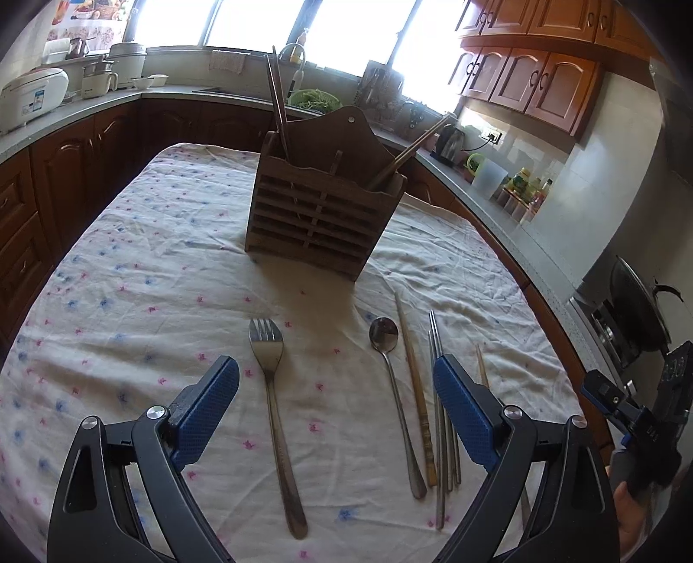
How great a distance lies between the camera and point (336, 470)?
160 millimetres

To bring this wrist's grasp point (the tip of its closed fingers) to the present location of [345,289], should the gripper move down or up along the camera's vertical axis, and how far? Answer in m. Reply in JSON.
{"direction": "up", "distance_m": 0.029}

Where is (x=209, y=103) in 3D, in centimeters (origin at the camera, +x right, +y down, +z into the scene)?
(-56.1, -81.9, 91.2)

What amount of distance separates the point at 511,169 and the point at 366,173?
1395 millimetres

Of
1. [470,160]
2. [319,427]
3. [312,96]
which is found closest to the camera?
[319,427]

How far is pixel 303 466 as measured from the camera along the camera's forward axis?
15.6 centimetres

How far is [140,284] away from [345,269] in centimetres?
22.9

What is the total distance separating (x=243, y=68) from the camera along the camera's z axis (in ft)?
3.864

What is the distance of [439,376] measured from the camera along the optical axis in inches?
4.10

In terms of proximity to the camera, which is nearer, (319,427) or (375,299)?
(319,427)

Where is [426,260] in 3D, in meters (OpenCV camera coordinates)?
(0.156, -0.039, 0.430)

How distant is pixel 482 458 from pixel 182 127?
1427mm

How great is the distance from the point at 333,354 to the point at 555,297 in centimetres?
55.4

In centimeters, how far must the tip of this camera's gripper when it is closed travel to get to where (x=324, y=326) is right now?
12.9

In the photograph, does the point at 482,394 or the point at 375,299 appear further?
the point at 375,299

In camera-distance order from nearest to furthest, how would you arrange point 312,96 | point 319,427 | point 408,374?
point 319,427
point 408,374
point 312,96

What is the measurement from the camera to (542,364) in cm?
33.0

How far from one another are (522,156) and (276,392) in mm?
1606

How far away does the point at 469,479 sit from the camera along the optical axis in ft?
0.570

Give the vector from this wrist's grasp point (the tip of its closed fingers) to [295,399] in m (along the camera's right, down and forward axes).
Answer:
(-0.029, 0.055, 0.063)

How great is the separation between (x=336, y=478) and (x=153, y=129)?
1.480 metres

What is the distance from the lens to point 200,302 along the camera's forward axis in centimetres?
22.5

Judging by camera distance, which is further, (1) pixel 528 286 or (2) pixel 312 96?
(2) pixel 312 96

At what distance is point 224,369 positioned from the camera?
9.8cm

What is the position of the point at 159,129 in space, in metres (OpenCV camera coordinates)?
(-0.848, -0.756, 0.937)

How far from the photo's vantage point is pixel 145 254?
23.8 cm

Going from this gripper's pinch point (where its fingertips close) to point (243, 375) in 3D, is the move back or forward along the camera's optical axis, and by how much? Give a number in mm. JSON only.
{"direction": "forward", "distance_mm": 62}
